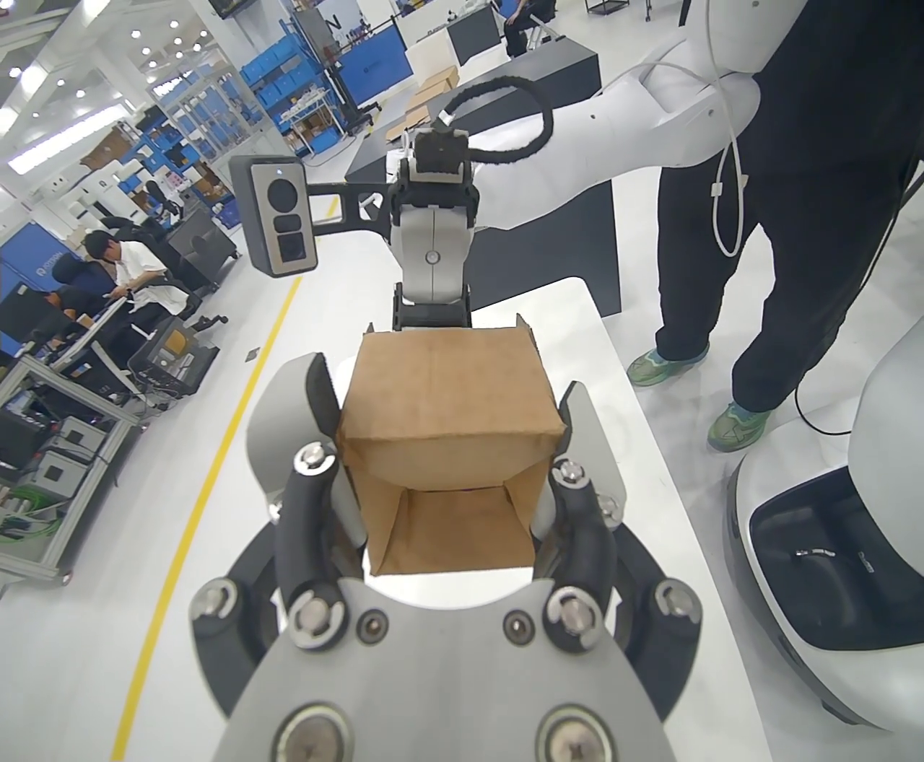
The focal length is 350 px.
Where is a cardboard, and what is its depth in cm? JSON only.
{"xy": [450, 432], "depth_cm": 10.9}
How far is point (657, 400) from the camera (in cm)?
118.6
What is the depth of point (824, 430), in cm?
64.8
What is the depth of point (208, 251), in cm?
357.2
